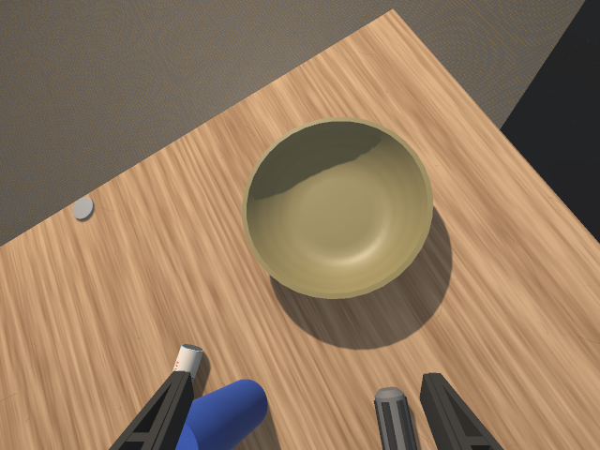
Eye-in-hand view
The cylinder at (224, 417): more than 20 cm from the lens or not? Answer yes or no.
no
Compute the depth of the coin at (82, 208) in camera coordinates. [centimeters] Number only.
27.4
Which would the camera see as farther away: the bowl at (337, 207) or the spot at (582, 42)?
spot at (582, 42)
How far is the coin at (82, 208) located from the cylinder at (224, 417) (centimeters)? Number only.
20.5
